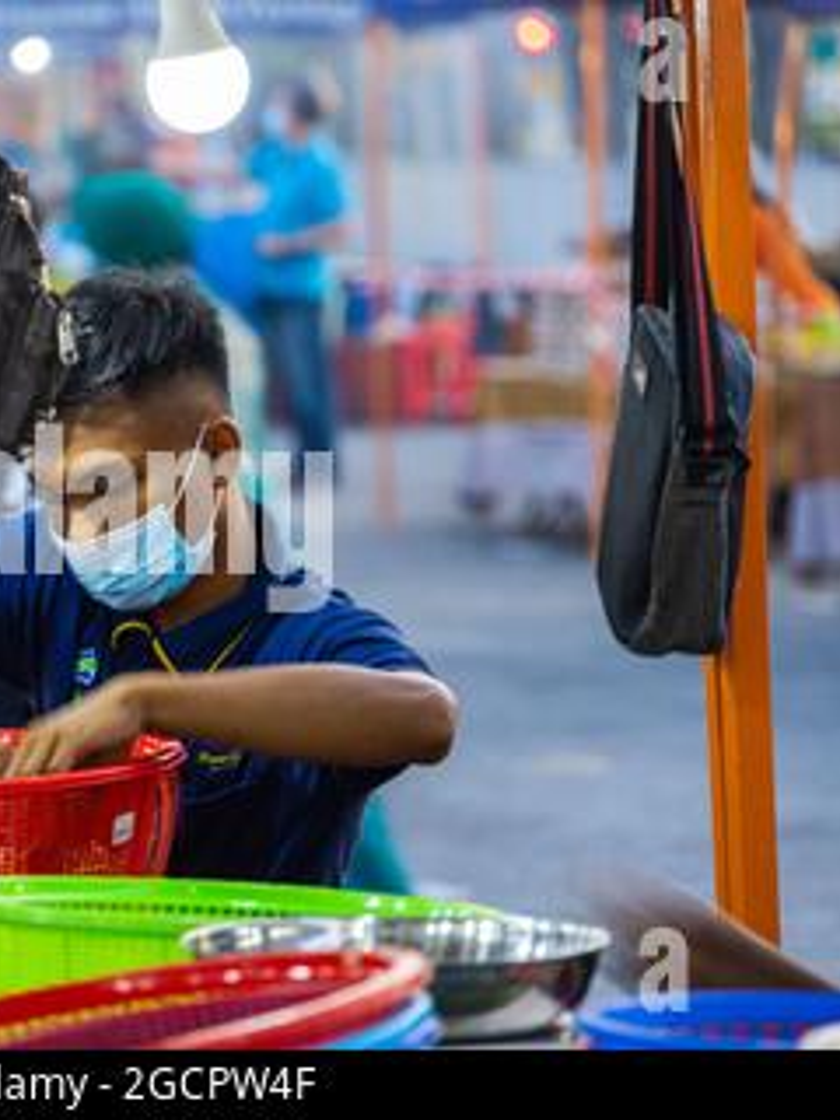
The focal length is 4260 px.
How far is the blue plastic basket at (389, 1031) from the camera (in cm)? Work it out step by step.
Opposite edges: (323, 1048), (426, 996)
Physical size ~ 8.0 cm
Size in pixels = sqrt((426 - 323)**2 + (1048 - 996)**2) = 115 px
Distance from the camera = focal length * physical size / size in pixels = 4260 * 8.0 / 115 = 296.3 cm
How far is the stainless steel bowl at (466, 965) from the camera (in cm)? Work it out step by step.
Opposite edges: (184, 946), (608, 946)
Physical size ~ 32.5 cm
Size in pixels = 608 - 184 = 424 px
Distance from the camera = focal length * physical size / size in pixels = 4260 * 32.5 / 424 = 326.5 cm
